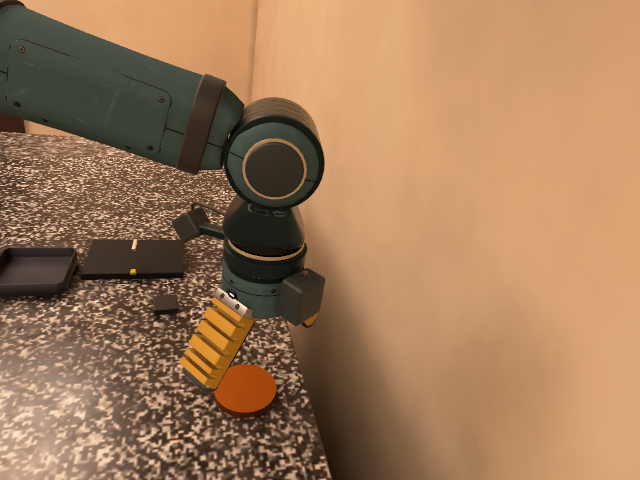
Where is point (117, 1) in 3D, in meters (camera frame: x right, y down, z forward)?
(-1.046, -1.232, 2.316)

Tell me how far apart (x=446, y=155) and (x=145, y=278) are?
48.6 centimetres

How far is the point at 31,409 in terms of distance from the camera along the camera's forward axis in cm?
45.0

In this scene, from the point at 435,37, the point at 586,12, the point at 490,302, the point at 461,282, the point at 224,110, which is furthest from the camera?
the point at 435,37

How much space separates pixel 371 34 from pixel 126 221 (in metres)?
0.630

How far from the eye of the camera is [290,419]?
48.5 cm

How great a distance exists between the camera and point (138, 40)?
2.426m

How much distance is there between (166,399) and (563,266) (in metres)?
0.444

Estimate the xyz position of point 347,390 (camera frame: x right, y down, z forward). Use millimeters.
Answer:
(67, 364, 1086)

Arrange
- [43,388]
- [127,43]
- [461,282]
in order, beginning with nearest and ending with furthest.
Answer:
1. [43,388]
2. [461,282]
3. [127,43]

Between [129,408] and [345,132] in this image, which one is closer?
[129,408]

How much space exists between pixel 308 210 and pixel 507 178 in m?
0.930

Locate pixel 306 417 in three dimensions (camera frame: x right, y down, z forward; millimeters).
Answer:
(-15, 194, 490)

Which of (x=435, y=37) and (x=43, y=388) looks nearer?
(x=43, y=388)

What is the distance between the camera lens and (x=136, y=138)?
29.6 cm

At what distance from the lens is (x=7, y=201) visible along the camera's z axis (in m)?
0.804

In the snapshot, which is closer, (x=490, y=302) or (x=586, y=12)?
(x=586, y=12)

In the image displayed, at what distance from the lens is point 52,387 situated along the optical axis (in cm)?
47.6

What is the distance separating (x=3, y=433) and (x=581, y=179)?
2.002 feet

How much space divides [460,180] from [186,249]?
0.451 meters

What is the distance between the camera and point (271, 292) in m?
0.358

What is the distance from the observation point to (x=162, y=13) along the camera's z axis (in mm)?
2391

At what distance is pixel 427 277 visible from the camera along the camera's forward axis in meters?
0.730
